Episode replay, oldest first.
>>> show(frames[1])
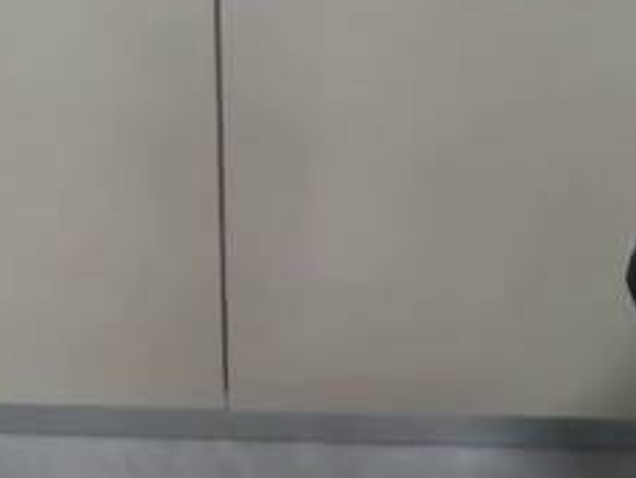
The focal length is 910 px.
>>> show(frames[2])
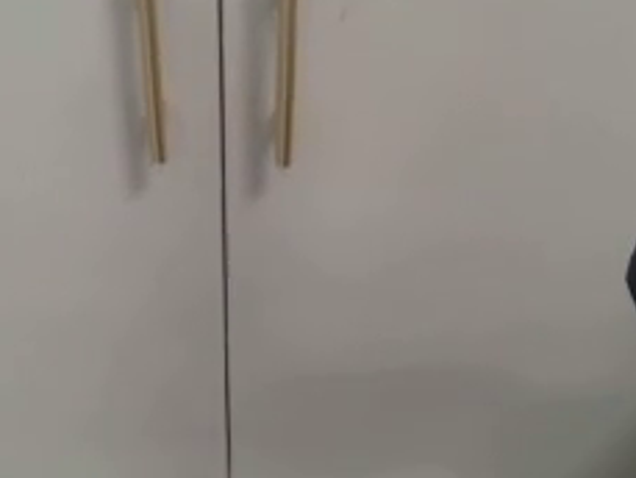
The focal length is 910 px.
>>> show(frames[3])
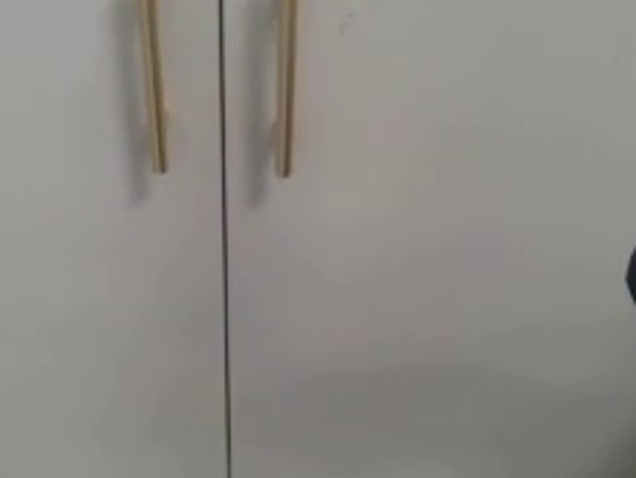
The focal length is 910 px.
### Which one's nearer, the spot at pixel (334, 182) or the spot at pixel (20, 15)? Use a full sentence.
The spot at pixel (334, 182) and the spot at pixel (20, 15) differ in depth, and the closer of them is the spot at pixel (20, 15).

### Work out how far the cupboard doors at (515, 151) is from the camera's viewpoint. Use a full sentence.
Looking through the camera, the cupboard doors at (515, 151) are about 22.3 inches away.

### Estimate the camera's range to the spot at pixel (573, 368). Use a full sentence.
The estimated depth of the spot at pixel (573, 368) from the camera is 27.3 inches.

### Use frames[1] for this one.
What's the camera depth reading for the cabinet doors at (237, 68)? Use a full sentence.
As far as I can tell, the cabinet doors at (237, 68) are 20.6 inches from the camera.

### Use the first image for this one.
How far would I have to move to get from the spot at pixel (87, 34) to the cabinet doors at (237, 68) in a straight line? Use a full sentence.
The distance of the spot at pixel (87, 34) from the cabinet doors at (237, 68) is about 3.4 inches.

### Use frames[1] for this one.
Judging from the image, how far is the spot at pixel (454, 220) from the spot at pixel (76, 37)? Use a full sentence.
Measured in 3D, the distance from the spot at pixel (454, 220) to the spot at pixel (76, 37) is 10.3 inches.

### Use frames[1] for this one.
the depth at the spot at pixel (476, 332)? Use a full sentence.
Along the camera's viewing axis, the spot at pixel (476, 332) is 26.3 inches out.

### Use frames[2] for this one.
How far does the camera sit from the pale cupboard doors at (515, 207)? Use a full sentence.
From the lens, the pale cupboard doors at (515, 207) are about 23.4 inches away.

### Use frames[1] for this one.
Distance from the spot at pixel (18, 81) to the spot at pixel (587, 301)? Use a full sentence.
The distance from the spot at pixel (587, 301) to the spot at pixel (18, 81) is 16.0 inches.

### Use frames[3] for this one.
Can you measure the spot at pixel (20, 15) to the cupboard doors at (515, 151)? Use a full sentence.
The real-world distance between the spot at pixel (20, 15) and the cupboard doors at (515, 151) is approximately 11.8 inches.

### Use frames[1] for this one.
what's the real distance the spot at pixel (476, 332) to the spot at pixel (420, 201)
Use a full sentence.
Taking depth into account, the spot at pixel (476, 332) and the spot at pixel (420, 201) are 5.1 inches apart.

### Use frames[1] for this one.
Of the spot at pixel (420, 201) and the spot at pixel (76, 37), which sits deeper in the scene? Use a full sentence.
Of the spot at pixel (420, 201) and the spot at pixel (76, 37), the one with the larger depth is the spot at pixel (420, 201).

